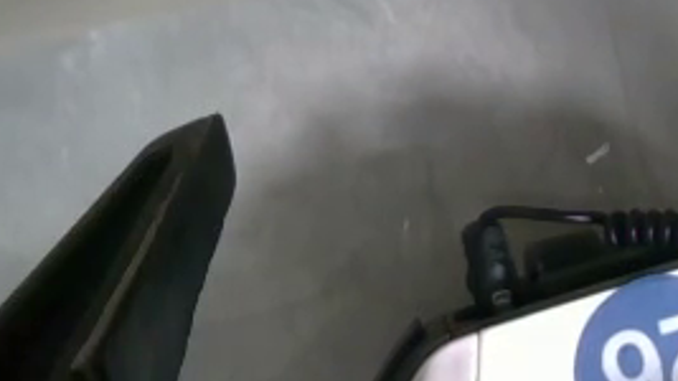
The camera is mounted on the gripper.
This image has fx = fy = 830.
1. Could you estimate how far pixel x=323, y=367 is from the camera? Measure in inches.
That's 27.3 inches.
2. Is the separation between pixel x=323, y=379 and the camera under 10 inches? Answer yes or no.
no
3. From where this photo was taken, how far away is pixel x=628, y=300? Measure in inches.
About 16.5 inches from the camera.
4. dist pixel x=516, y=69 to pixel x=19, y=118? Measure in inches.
About 15.1 inches.
